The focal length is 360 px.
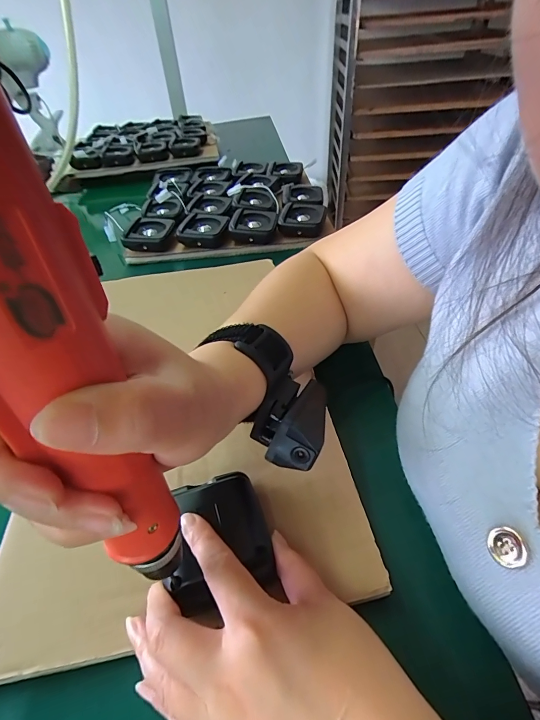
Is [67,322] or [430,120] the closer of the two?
[67,322]

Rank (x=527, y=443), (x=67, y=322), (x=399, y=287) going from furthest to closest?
1. (x=399, y=287)
2. (x=527, y=443)
3. (x=67, y=322)

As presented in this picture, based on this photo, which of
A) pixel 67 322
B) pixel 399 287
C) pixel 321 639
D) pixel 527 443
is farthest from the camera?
pixel 399 287

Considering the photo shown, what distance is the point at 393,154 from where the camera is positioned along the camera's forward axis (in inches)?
55.37

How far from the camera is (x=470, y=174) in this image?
211mm

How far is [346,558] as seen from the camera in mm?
229

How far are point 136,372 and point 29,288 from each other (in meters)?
0.053

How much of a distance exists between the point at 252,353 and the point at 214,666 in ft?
0.485

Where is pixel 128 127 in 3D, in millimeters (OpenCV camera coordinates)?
(-371, -608, 953)

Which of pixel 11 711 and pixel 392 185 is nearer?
pixel 11 711

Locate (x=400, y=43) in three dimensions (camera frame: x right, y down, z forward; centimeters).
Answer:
(46.7, -113.3, 130.1)

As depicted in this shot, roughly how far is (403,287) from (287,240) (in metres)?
0.282

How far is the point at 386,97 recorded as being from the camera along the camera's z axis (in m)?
1.315

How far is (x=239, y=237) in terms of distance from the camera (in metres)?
0.519

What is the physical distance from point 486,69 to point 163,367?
184.8 centimetres

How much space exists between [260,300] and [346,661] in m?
0.223

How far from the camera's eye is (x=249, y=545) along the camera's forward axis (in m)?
0.239

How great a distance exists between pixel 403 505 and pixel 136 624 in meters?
0.187

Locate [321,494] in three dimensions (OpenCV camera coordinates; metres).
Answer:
(0.037, 0.096, 0.261)

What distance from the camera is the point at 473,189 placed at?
21.0 centimetres

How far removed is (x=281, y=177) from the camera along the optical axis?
0.655 meters

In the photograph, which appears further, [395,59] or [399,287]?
[395,59]

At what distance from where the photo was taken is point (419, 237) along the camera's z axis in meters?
0.244
